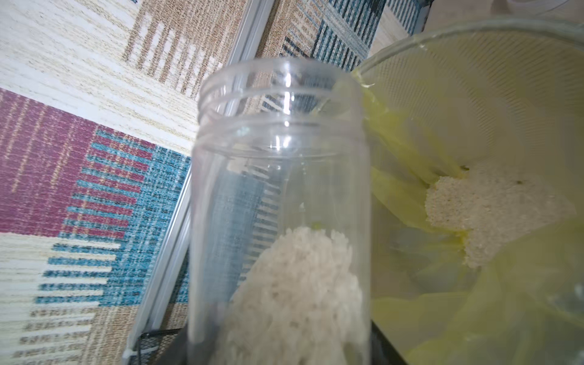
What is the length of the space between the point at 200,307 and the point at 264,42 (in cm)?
37.6

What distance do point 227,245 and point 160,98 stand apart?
28.6cm

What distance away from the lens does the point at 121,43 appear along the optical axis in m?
0.250

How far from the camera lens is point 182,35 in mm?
278

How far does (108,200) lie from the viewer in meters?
0.272

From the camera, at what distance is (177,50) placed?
278 millimetres

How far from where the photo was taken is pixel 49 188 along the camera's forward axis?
241 mm

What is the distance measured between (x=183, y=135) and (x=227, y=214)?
0.906 feet

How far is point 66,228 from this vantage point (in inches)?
10.00

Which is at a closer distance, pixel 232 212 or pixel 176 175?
pixel 232 212

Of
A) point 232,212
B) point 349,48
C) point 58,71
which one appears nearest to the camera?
point 232,212

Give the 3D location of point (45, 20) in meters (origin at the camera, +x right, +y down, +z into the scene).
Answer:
(-0.253, -0.157, 0.217)

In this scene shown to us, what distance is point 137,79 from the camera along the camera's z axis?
264 mm

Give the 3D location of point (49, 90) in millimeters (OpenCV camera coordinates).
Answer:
(-261, -91, 228)

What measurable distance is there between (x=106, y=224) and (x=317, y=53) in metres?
0.436

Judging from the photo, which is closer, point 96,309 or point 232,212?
point 232,212

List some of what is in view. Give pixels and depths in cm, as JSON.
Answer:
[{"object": "open jar", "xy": [282, 195], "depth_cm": 6.7}]

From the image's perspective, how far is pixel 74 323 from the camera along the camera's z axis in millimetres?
274
